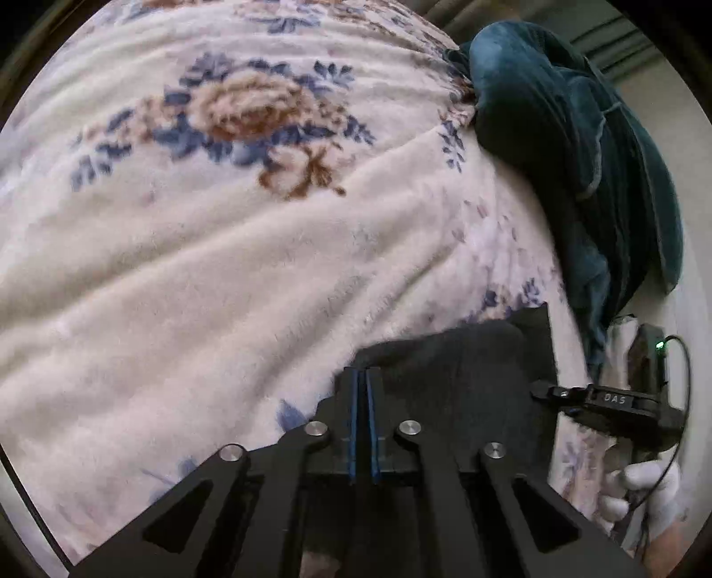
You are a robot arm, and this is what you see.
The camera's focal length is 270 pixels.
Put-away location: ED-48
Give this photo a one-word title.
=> Fabrics
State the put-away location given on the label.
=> The put-away location is ED-48.
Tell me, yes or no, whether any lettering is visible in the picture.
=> Yes, it reads DAS.
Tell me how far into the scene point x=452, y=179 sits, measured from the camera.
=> 263 mm
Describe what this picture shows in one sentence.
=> A black gripper reaches over a dark cloth lying on a pale floral fabric, with a bunched blue-green garment and a white-gloved hand near another black device on the right.
